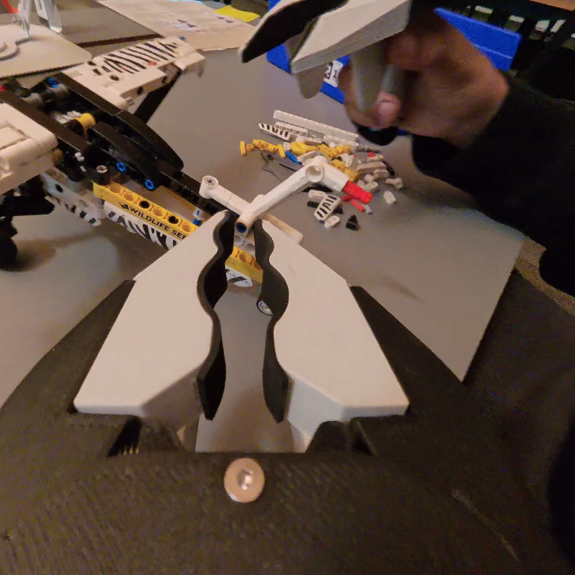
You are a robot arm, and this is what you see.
closer to viewer the red axle seen at column 357, row 192 vs the white cross-shaped rod assembly seen at column 283, row 189: the white cross-shaped rod assembly
the paper sheet seen at column 179, row 19 distance from lens: 56.2 centimetres
depth of the surface at column 172, row 220: 15.5 centimetres
the grey table seen at column 392, row 261 camera range: 27.5 centimetres
the white cross-shaped rod assembly seen at column 283, row 189 distance from the grey table seen at column 392, row 261: 16.6 centimetres
camera-nearest of the surface at column 353, row 350 and the surface at column 63, row 126: the surface at column 353, row 350
